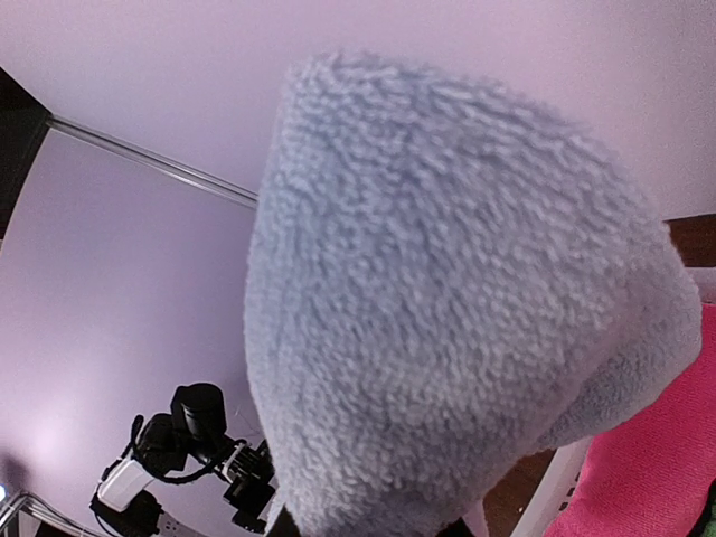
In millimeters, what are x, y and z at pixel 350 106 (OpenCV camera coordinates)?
(-2, -23, 52)

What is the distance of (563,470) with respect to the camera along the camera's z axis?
171 millimetres

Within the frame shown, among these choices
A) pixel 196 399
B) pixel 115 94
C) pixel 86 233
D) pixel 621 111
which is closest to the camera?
pixel 621 111

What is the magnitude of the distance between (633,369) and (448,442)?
42 mm

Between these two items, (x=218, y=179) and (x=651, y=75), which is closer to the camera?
(x=651, y=75)

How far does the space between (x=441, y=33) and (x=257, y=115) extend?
28.8 cm

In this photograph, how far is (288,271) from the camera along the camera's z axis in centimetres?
6.0

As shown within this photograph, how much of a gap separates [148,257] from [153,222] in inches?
3.21

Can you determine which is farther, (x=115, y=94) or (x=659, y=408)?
(x=115, y=94)

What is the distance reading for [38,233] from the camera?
0.663m

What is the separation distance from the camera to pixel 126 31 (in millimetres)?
292

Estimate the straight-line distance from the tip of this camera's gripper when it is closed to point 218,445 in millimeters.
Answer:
432

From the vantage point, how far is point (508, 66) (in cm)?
20.0

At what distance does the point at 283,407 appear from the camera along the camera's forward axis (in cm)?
6.2

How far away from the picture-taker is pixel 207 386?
44.3 cm

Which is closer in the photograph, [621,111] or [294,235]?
[294,235]

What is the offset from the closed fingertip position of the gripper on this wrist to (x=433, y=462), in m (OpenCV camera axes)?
(0.010, -0.021, -0.035)

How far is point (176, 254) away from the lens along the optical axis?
30.74 inches

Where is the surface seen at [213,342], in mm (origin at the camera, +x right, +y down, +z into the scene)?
(-341, 173, 804)

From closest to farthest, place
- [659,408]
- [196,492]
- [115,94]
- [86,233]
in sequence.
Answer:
[659,408], [115,94], [86,233], [196,492]

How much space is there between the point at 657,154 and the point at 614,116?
47 mm

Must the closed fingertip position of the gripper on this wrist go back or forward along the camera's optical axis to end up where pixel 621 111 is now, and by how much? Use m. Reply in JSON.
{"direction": "forward", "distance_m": 0.092}

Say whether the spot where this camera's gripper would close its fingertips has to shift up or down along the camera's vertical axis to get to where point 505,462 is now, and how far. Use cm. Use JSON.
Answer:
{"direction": "up", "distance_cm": 1.9}

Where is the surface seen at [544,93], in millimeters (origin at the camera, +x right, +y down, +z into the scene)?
(116, -111, 207)

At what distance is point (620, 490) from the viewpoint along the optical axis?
0.113 metres

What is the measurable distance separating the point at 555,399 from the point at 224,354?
851mm

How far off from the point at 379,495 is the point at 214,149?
66.1 cm
